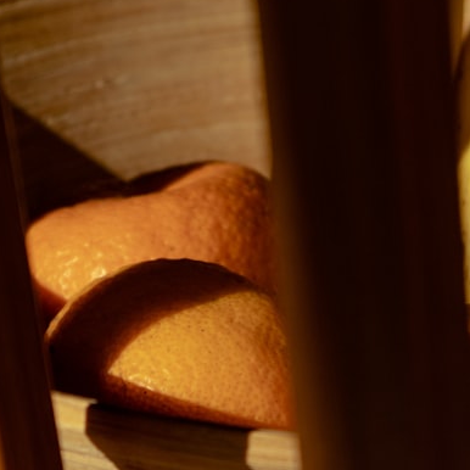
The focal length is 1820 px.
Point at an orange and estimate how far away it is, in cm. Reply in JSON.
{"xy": [177, 345], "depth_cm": 41.1}
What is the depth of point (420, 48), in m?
0.321
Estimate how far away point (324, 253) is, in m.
0.325
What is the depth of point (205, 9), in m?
0.599
